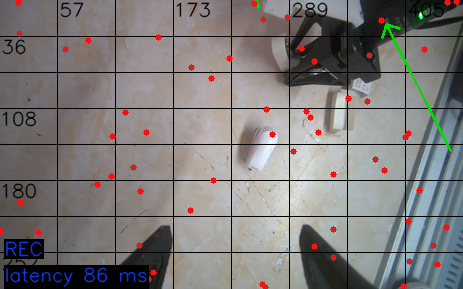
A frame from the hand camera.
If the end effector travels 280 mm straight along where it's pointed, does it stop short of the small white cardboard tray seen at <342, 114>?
no
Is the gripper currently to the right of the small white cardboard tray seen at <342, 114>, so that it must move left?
no
